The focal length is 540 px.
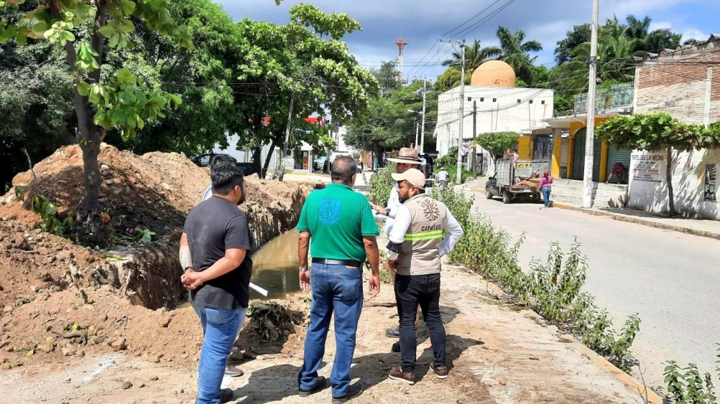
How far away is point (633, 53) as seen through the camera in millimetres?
39436

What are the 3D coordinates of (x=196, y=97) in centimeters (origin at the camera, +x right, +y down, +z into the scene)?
(-623, -400, 2061)

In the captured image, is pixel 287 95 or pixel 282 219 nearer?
pixel 282 219

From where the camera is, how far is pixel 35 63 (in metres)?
13.6

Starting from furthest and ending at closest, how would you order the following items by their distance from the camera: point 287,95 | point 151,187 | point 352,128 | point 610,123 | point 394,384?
point 352,128 > point 287,95 > point 610,123 > point 151,187 > point 394,384

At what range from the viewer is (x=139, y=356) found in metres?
4.74

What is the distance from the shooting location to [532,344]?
201 inches

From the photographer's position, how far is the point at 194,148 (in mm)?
22161

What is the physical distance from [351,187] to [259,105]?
2371cm

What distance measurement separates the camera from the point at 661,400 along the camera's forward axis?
3.81 m

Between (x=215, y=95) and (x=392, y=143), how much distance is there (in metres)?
42.5

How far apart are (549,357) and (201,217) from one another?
3205 millimetres

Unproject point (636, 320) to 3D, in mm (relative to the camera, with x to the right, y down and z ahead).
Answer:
(2367, 1016, 4598)

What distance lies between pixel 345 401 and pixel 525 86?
53.5m

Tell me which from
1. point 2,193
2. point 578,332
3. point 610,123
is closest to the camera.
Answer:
point 578,332

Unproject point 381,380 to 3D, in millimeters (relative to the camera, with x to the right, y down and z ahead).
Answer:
(170, 1432, 4302)

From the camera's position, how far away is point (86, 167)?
24.0 ft

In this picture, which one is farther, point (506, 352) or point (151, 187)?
point (151, 187)

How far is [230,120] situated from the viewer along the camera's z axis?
24275mm

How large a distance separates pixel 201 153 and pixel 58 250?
70.3 ft

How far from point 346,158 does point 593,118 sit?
65.0 ft

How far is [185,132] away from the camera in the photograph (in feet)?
68.9

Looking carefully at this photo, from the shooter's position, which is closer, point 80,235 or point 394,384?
point 394,384
